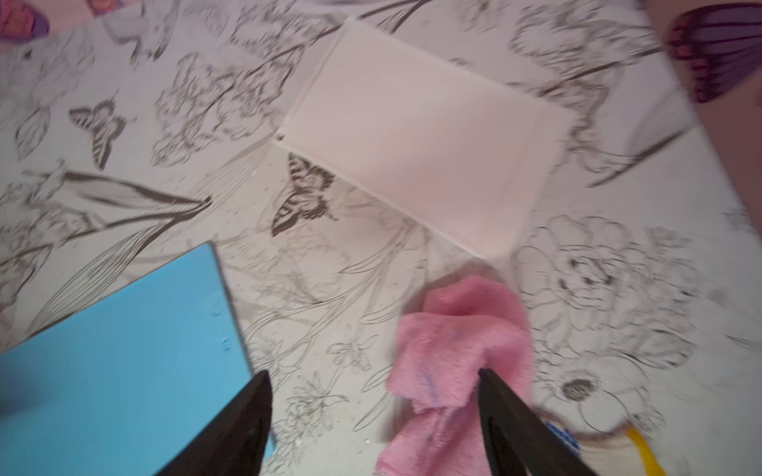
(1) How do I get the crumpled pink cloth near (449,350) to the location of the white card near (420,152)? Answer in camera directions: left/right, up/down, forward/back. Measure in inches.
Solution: 0.3 inches left, then 5.8 inches up, then 3.1 inches forward
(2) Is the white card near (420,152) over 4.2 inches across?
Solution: yes
